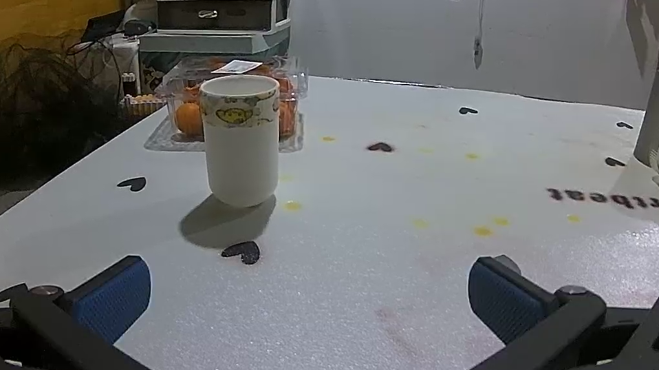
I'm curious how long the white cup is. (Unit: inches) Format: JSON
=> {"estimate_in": 4.4}
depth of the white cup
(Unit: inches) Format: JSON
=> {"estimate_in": 14.2}
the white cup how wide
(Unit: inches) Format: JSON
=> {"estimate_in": 2.3}
